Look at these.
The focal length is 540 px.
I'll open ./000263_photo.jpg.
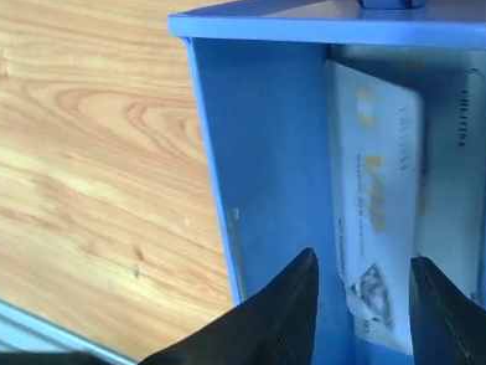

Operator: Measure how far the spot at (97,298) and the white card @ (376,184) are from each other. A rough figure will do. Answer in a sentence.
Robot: It comes to 22 cm.
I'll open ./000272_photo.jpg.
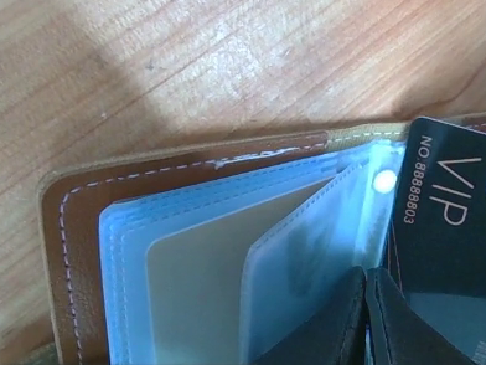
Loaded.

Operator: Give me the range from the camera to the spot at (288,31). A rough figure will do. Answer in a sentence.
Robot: The depth is 11 cm.
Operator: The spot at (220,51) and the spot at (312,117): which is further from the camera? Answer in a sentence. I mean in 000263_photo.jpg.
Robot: I'd go with the spot at (312,117).
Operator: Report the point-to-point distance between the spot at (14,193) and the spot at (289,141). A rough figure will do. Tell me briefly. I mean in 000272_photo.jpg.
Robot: Just about 5 cm.
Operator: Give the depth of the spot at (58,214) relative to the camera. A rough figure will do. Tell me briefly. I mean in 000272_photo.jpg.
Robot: Somewhere near 10 cm.
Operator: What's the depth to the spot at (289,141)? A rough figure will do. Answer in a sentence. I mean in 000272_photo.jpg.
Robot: The spot at (289,141) sits about 12 cm away.
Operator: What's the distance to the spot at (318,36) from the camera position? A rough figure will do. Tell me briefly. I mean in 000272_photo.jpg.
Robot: 11 cm.
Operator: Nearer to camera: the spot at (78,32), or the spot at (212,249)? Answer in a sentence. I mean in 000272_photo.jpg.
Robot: The spot at (78,32) sits closer.
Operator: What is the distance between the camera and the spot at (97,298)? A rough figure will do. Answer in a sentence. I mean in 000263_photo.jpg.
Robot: The spot at (97,298) sits about 34 cm away.
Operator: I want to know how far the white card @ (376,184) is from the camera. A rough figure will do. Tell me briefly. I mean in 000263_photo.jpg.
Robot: Roughly 18 cm.
